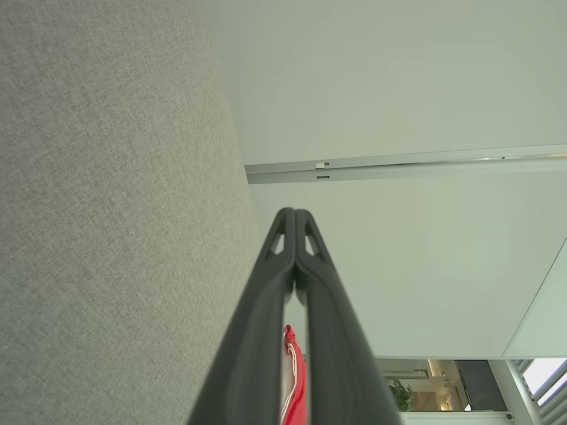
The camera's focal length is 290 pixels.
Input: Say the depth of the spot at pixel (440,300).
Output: About 107.4 cm
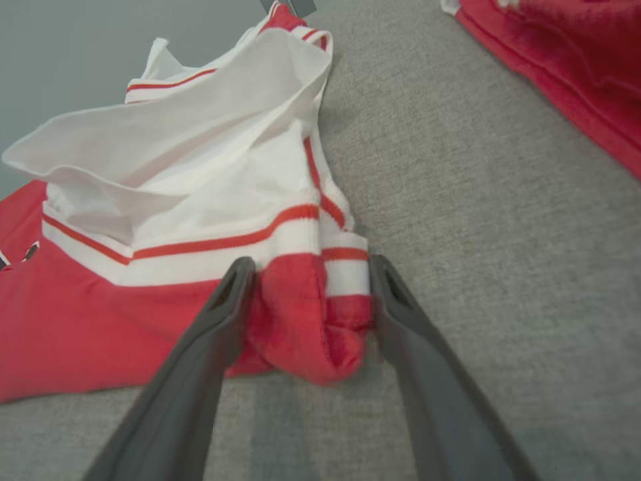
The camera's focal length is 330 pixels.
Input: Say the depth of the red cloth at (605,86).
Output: About 8.7 cm
